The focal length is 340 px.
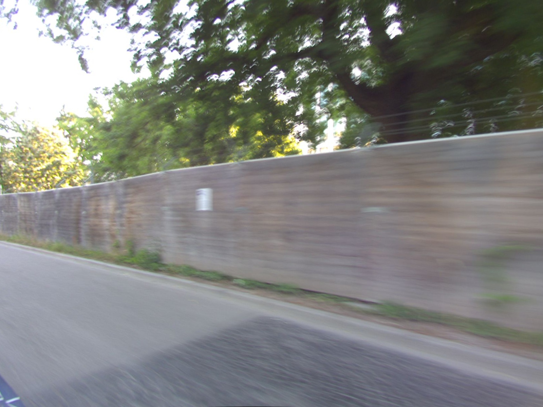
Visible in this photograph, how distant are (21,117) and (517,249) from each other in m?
40.6

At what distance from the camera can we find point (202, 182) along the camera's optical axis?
6665 mm

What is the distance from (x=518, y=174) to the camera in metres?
3.68

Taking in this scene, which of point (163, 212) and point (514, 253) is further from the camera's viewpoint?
point (163, 212)

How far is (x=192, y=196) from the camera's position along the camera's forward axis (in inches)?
270

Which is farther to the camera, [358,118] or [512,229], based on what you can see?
[358,118]

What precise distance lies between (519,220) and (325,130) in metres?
11.6

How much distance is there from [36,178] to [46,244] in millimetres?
10532

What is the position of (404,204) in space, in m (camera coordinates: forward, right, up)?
(4.37, 1.68, -0.01)

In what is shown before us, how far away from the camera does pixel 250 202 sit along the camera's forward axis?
5889 mm

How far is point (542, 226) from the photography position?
355cm

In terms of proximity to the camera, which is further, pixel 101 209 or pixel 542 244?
pixel 101 209

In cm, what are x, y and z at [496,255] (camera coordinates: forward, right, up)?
(377, 240, -54)

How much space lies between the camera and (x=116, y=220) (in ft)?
30.0

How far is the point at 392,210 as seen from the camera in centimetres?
445

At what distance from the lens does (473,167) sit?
12.8 ft

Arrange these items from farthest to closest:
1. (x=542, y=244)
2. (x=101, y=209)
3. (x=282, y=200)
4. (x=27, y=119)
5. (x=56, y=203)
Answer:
(x=27, y=119), (x=56, y=203), (x=101, y=209), (x=282, y=200), (x=542, y=244)

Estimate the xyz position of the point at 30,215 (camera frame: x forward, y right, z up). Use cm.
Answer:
(1408, -1043, -50)

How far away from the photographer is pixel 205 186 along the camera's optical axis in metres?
6.63

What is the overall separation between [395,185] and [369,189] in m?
0.33

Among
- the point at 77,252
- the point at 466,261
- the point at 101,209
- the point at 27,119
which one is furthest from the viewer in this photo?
the point at 27,119

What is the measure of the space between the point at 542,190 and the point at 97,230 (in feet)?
33.8

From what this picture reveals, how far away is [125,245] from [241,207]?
14.5 feet
